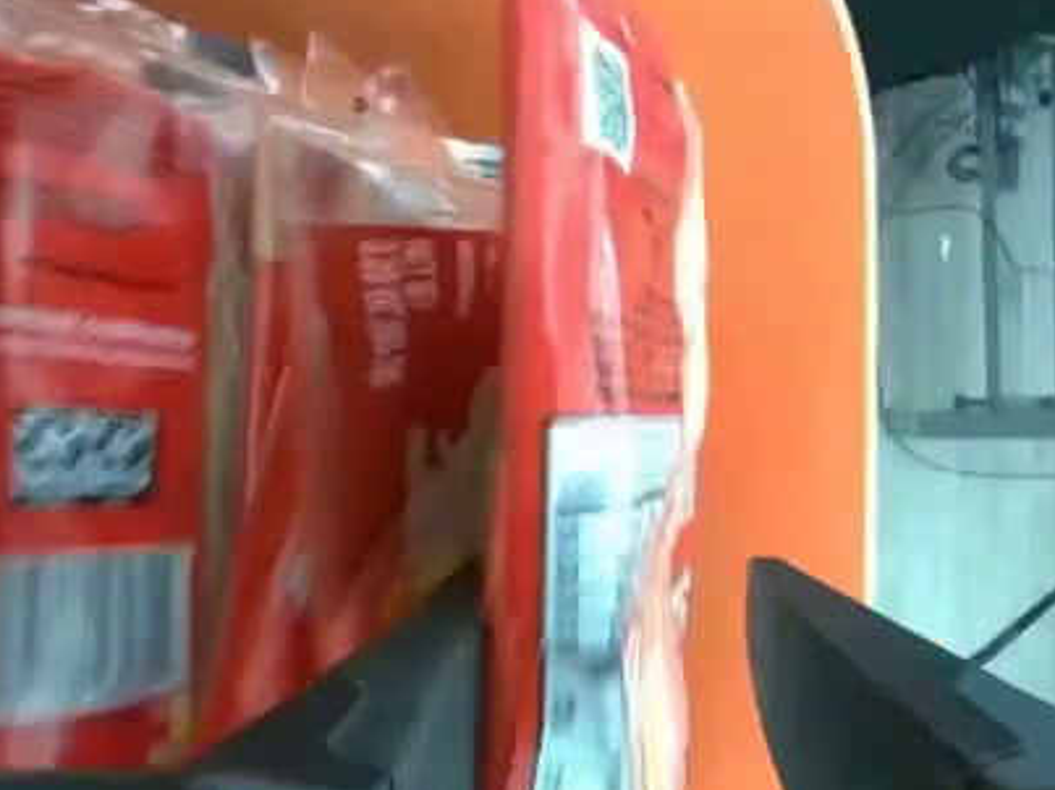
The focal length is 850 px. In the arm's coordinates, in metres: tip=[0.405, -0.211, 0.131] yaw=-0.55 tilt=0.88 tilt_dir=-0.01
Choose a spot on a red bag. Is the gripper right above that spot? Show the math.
Red bag: at (95, 244)
Going straight down, the gripper lands at: (381, 558)
Offset right in the image ≈ -0.037 m
Offset up in the image ≈ 0.056 m
Image right, in the arm's axes = (cos(yaw), sin(yaw)) = (cos(-0.55), sin(-0.55)) = (0.853, -0.523)
Image up, in the arm's axes = (-sin(yaw), cos(yaw)) = (0.523, 0.853)
Move = offset right × image right + offset up × image up = -0.037 × (0.853, -0.523) + 0.056 × (0.523, 0.853) = (-0.002, 0.067) m
New position = tip + move = (0.405, -0.211) + (-0.002, 0.067) = (0.403, -0.144) m
Distance to move = √((-0.002)² + 0.067²) = 0.067 m
Lined up (within 0.02 m)? 0.067 ≥ 0.02, so no
